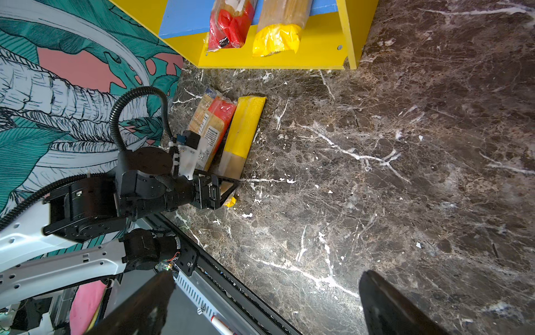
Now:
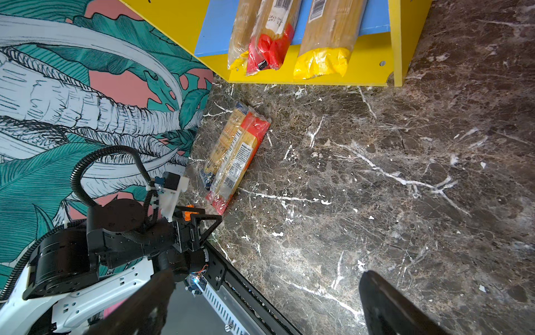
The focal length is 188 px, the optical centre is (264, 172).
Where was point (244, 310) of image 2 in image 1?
[216, 292]
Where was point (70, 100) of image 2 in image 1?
[15, 79]
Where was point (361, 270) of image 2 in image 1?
[321, 240]
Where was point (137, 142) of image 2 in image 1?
[99, 129]
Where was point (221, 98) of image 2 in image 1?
[191, 84]
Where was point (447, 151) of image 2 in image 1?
[393, 127]
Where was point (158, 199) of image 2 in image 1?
moved
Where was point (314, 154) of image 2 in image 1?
[280, 136]
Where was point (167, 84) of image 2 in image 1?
[132, 68]
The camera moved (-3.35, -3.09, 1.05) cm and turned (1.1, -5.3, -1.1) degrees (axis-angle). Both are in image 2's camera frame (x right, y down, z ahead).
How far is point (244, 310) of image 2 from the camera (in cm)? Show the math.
Same point in image 1: (216, 292)
Lens distortion: small, but non-square pixels can throw off triangulation
Depth by eye ≈ 46.6 cm
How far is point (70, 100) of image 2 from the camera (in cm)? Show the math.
Same point in image 1: (15, 79)
Lens distortion: small, but non-square pixels can throw off triangulation
Depth by eye ≈ 49.4 cm
